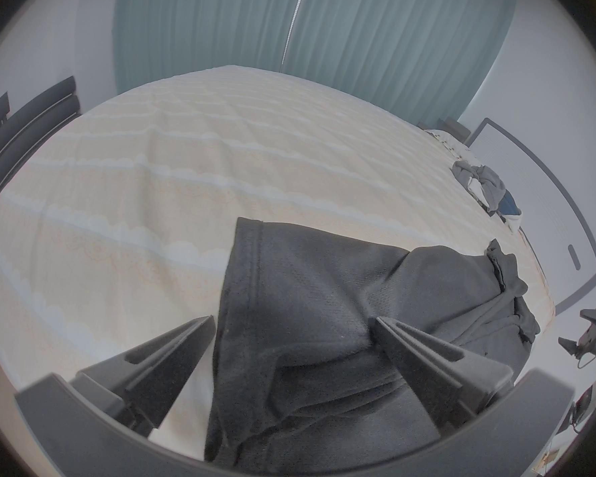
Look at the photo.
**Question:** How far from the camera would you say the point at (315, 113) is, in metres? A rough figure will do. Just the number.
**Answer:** 0.35

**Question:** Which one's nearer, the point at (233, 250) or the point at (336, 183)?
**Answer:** point at (233, 250)

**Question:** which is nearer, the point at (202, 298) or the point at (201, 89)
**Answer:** point at (202, 298)

